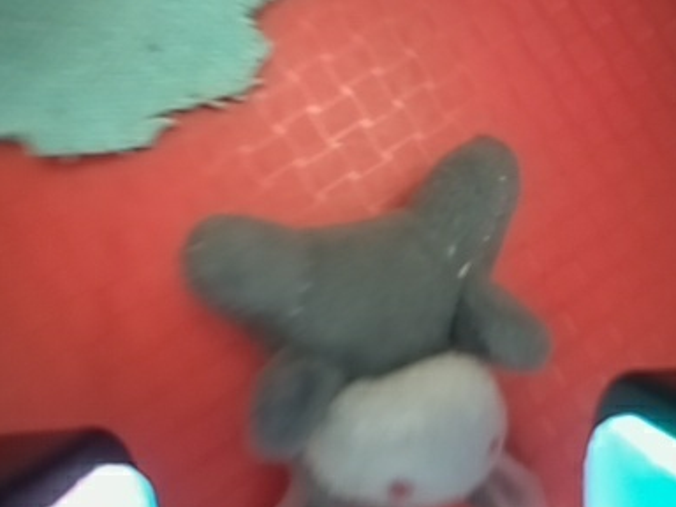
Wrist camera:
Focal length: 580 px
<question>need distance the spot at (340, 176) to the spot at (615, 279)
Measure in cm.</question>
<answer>About 7 centimeters</answer>
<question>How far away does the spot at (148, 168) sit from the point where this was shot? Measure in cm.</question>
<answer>About 12 centimeters</answer>
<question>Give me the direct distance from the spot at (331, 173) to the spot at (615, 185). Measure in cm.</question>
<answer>About 7 centimeters</answer>
